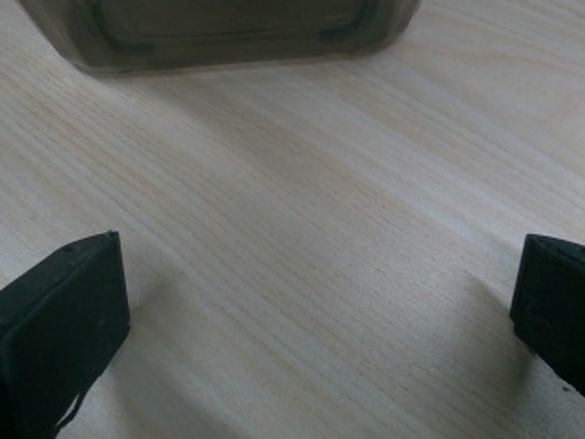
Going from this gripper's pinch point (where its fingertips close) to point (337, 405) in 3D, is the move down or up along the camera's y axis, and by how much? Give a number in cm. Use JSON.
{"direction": "down", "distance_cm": 3.3}

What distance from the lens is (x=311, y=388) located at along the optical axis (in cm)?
9.1

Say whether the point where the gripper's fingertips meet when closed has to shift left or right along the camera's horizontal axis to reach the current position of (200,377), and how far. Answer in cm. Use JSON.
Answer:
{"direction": "left", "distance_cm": 2.7}

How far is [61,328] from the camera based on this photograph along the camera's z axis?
0.195ft

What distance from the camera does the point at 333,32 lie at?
126 millimetres

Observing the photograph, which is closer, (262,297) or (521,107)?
(262,297)

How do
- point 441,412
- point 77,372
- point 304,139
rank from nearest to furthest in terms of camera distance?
point 77,372, point 441,412, point 304,139

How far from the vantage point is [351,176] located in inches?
4.60

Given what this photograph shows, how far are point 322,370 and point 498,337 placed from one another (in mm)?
44

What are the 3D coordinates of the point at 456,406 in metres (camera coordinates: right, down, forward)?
(0.037, 0.042, 0.090)

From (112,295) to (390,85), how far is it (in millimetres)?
107

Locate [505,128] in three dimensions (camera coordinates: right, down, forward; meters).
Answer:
(0.067, -0.029, 0.126)

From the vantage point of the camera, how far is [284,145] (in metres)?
0.12

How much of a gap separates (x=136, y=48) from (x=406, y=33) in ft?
0.31

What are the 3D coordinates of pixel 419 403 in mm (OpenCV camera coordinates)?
(29, 42, 90)

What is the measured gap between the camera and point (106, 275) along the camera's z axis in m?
0.07

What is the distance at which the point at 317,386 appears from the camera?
91 millimetres

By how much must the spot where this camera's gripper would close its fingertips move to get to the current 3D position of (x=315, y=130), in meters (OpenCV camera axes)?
(0.001, -0.036, 0.011)

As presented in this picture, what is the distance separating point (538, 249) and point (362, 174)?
0.165 feet

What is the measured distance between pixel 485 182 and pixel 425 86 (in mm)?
39

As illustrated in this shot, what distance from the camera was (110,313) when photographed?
0.241 feet

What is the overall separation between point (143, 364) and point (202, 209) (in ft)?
0.14

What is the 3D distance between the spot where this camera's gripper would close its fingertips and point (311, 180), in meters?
0.02

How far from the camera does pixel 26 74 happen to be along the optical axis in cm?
13.1

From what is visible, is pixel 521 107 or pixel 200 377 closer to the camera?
pixel 200 377

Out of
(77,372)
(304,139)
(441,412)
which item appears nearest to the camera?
(77,372)
